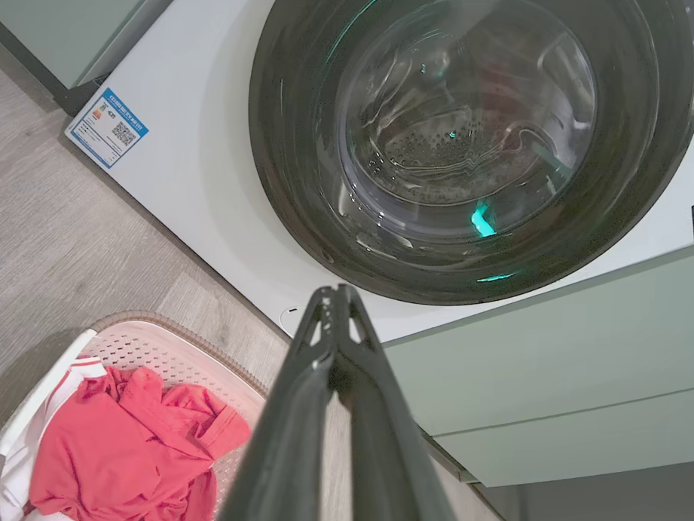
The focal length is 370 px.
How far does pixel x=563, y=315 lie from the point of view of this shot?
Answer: 63.5 centimeters
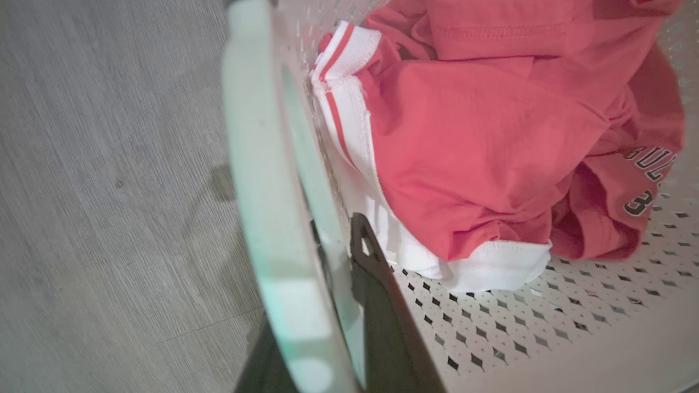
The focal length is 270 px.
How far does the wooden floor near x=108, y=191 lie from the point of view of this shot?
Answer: 34.8 centimeters
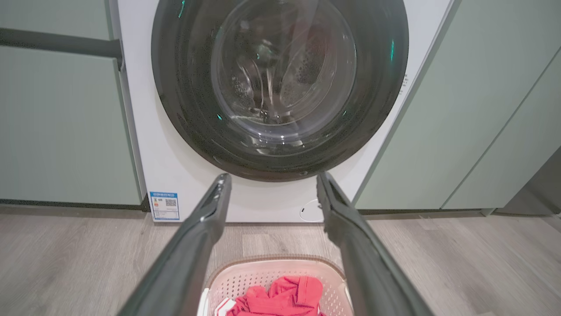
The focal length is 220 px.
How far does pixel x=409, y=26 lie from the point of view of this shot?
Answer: 44.2 centimeters
